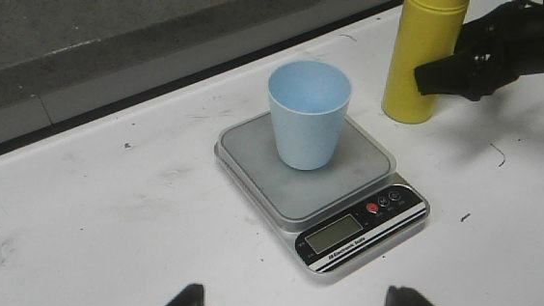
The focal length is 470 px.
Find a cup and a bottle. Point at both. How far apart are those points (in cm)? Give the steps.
Cup: at (310, 92), depth ≈ 45.5 cm
Bottle: at (430, 23), depth ≈ 47.0 cm
Offset across the image ≈ 13.9 cm
Depth offset = 47.0 - 45.5 = 1.5 cm
Total distance = √(offset across the image² + depth offset²) = √(13.9² + 1.5²) = 14.0 cm
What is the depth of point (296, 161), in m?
0.454
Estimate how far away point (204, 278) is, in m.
0.430
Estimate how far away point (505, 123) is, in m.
0.584
